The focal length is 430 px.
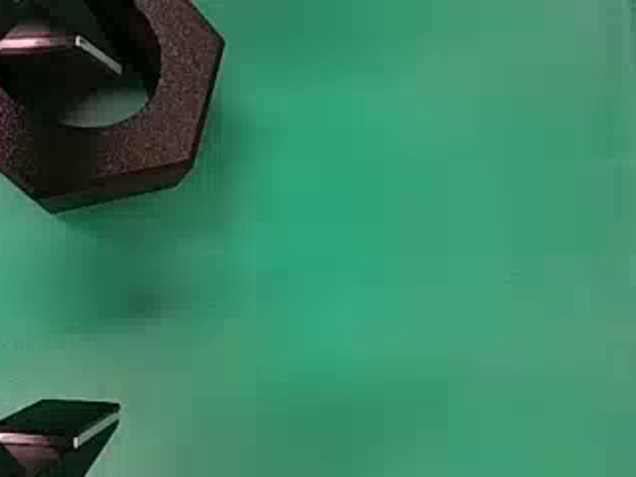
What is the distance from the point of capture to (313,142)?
0.241 metres

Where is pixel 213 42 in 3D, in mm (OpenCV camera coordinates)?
(-41, -78, 172)

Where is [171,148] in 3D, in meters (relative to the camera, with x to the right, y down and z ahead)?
(-0.055, -0.034, 0.164)

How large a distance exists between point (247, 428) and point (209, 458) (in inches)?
0.87

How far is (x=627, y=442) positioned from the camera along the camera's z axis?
339 mm

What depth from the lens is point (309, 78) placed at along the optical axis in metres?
0.243

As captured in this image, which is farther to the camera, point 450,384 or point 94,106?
point 450,384

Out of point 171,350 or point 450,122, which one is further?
point 450,122

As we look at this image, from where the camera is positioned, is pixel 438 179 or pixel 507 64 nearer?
pixel 438 179

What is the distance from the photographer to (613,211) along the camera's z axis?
0.341m

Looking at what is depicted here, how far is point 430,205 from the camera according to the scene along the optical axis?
0.273 meters

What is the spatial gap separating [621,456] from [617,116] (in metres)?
0.278

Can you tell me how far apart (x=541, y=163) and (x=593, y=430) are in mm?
211

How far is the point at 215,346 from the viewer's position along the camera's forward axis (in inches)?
8.46

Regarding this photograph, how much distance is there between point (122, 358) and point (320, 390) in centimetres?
10.3

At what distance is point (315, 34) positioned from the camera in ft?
0.806

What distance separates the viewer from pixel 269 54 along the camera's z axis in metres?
0.234
